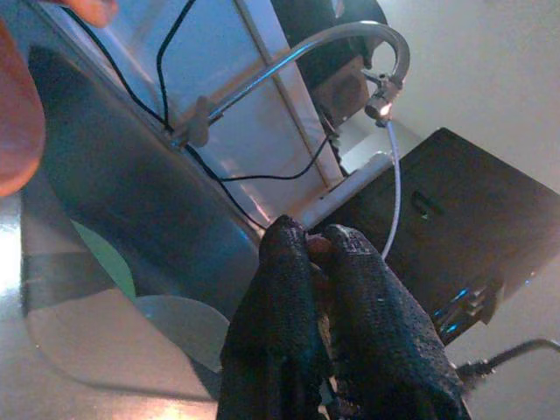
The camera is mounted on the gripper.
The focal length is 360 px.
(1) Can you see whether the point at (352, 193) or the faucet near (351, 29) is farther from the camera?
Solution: I think the point at (352, 193).
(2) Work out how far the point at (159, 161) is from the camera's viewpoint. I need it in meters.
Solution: Maybe 0.493 m.
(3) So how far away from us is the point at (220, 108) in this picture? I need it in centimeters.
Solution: 54.1 cm or so.
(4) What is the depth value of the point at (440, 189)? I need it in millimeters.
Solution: 678 mm from the camera.
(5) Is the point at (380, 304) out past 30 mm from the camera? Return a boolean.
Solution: true
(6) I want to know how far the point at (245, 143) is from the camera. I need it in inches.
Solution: The point at (245, 143) sits about 26.4 in away.
